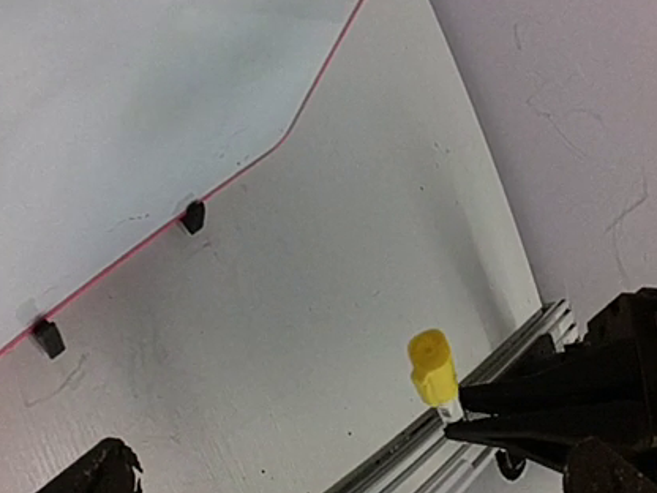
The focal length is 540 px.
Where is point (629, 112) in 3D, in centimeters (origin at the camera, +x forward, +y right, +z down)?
(71.3, 45.8, -19.7)

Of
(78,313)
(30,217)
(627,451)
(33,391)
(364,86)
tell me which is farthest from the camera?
(364,86)

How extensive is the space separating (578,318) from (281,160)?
0.602m

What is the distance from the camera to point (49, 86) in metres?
0.179

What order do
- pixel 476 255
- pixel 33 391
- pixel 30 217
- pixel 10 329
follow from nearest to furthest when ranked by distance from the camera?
pixel 30 217, pixel 10 329, pixel 33 391, pixel 476 255

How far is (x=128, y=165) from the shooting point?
0.932 feet

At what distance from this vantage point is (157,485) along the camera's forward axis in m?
0.368

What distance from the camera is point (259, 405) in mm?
450

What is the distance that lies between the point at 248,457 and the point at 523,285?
561 mm

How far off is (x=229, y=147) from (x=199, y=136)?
6.2cm

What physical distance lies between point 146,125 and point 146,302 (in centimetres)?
18.0

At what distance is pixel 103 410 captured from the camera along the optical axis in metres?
0.358

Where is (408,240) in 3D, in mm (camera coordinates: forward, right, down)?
(642, 96, -6)

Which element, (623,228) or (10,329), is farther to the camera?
(623,228)

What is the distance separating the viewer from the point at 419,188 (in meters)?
0.686

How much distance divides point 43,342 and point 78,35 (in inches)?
8.90

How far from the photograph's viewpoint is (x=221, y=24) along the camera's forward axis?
0.830ft

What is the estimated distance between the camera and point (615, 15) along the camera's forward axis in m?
0.686

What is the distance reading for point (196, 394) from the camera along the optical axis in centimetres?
41.2

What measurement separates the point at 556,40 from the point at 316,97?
0.444 meters

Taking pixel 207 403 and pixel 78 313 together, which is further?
pixel 207 403

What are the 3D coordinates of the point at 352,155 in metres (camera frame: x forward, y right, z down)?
(0.612, 0.028, -0.104)

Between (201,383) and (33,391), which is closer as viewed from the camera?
(33,391)
